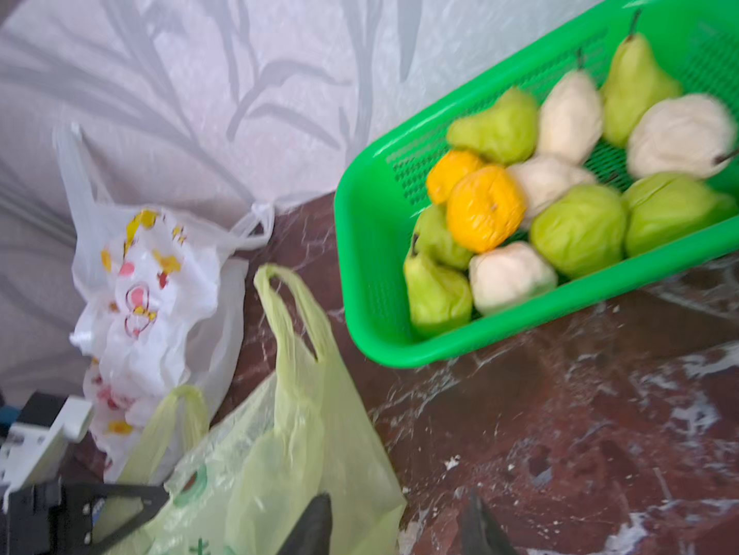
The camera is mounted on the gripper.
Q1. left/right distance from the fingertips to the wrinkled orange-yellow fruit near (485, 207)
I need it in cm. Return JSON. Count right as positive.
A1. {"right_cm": 7.6}

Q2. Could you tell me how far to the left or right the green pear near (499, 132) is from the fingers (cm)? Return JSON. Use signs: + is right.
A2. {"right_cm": 10.0}

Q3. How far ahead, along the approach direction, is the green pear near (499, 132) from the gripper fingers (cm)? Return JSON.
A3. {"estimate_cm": 31.4}

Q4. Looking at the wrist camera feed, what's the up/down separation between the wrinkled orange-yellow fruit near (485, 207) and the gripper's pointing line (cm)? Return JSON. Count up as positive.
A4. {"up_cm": 2.9}

